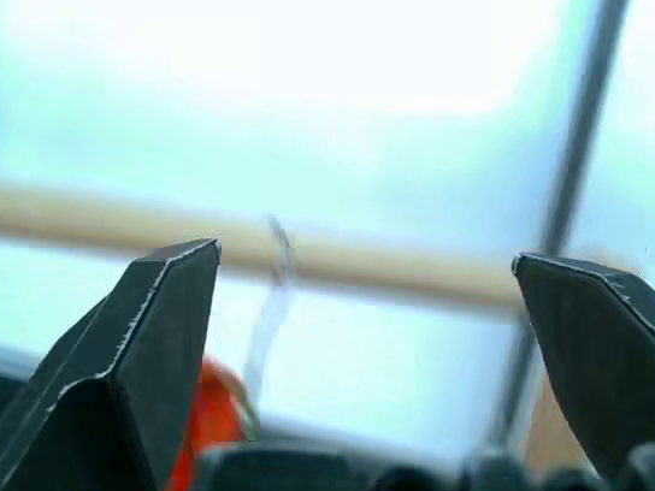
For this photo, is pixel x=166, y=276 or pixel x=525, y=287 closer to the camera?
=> Pixel x=166, y=276.
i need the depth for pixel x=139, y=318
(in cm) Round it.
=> 7 cm.
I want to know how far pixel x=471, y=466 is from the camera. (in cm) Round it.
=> 6 cm.
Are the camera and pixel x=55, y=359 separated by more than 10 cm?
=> No.
